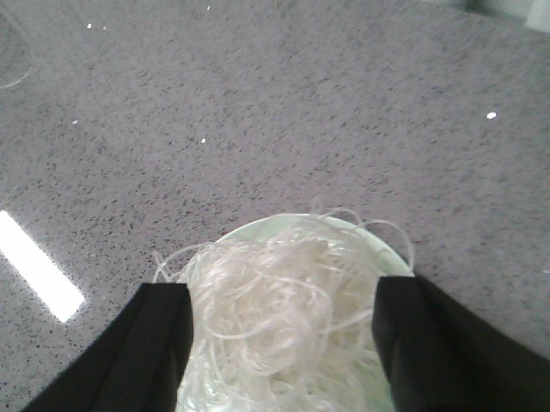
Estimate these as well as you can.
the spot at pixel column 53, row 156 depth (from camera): 43.7 cm
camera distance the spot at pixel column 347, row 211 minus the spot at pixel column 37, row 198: -8.8 cm
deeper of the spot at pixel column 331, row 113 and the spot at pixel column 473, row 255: the spot at pixel column 331, row 113
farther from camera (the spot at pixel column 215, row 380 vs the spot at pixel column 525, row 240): the spot at pixel column 525, row 240
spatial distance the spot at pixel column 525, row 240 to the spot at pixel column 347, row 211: 11.9 cm
